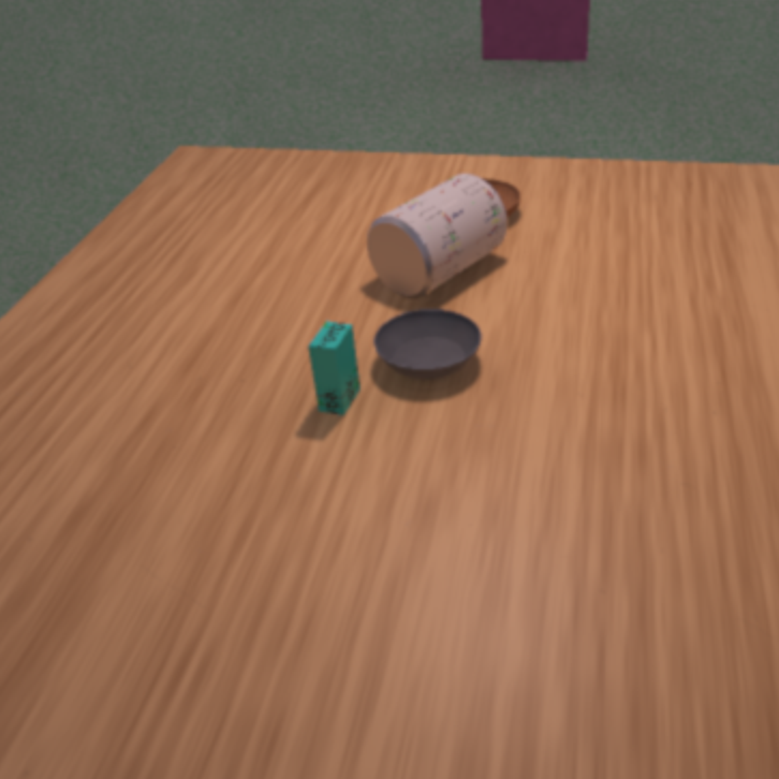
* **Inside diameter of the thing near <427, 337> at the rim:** 7.9 centimetres
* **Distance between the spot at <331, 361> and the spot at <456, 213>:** 20.4 centimetres
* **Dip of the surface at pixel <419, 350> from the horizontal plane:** 1°
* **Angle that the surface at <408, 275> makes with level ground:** 90°
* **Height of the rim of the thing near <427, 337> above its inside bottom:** 1.8 centimetres
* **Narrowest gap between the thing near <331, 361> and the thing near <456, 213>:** 11.8 centimetres
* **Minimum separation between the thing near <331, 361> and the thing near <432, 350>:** 1.9 centimetres
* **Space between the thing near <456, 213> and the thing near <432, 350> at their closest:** 3.6 centimetres
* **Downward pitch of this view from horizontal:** 37°
